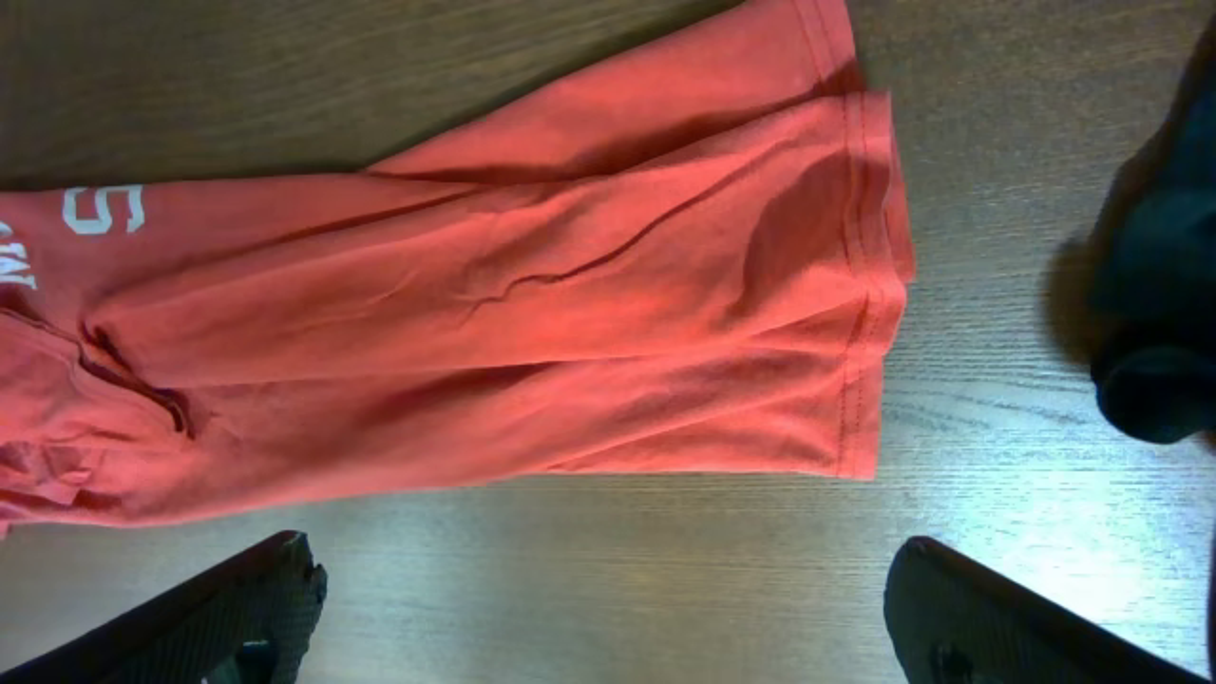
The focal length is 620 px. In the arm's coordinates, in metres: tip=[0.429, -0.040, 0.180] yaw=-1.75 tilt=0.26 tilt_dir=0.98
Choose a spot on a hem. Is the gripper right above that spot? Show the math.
Hem: at (873, 285)
Where the gripper would land: (701, 304)
Gap right in the picture ≈ 0.060 m
Gap up in the picture ≈ 0.013 m
Picture right, in the arm's axes = (cos(yaw), sin(yaw)) = (cos(-1.75), sin(-1.75)) = (-0.178, -0.984)
Picture up, in the arm's axes = (-sin(yaw), cos(yaw)) = (0.984, -0.178)
Move = gap right · picture right + gap up · picture up = 0.060 · (-0.178, -0.984) + 0.013 · (0.984, -0.178) = (0.002, -0.061) m
New position = tip + move = (0.429, -0.040) + (0.002, -0.061) = (0.431, -0.101) m
Length of the move = √(0.002² + (-0.061)²) = 0.061 m
Lined up (within 0.02 m)? 0.061 ≥ 0.02, so no
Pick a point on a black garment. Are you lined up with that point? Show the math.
Black garment: at (1159, 325)
Where the gripper would land: (701, 304)
Gap right in the picture ≈ 0.162 m
Gap up in the picture ≈ -0.002 m
Picture right, in the arm's axes = (cos(yaw), sin(yaw)) = (cos(-1.75), sin(-1.75)) = (-0.178, -0.984)
Picture up, in the arm's axes = (-sin(yaw), cos(yaw)) = (0.984, -0.178)
Move = gap right · picture right + gap up · picture up = 0.162 · (-0.178, -0.984) + (-0.002) · (0.984, -0.178) = (-0.031, -0.159) m
New position = tip + move = (0.429, -0.040) + (-0.031, -0.159) = (0.398, -0.199) m
Length of the move = √((-0.031)² + (-0.159)²) = 0.162 m
Lined up (within 0.02 m)? 0.162 ≥ 0.02, so no
